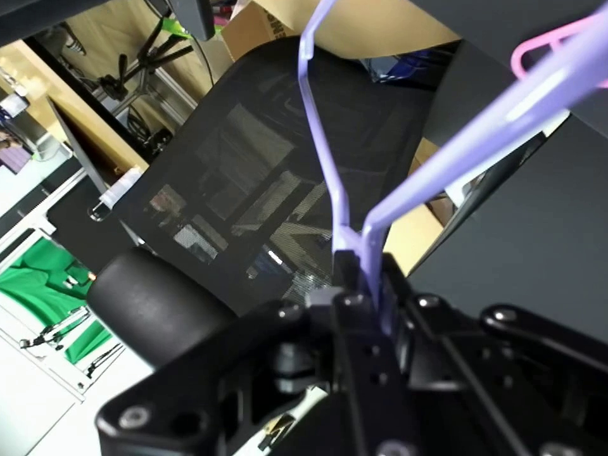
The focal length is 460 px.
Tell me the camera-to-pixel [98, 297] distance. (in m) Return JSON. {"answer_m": 0.8}
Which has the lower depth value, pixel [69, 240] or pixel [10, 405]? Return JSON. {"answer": "pixel [69, 240]"}
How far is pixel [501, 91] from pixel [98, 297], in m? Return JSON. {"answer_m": 0.7}
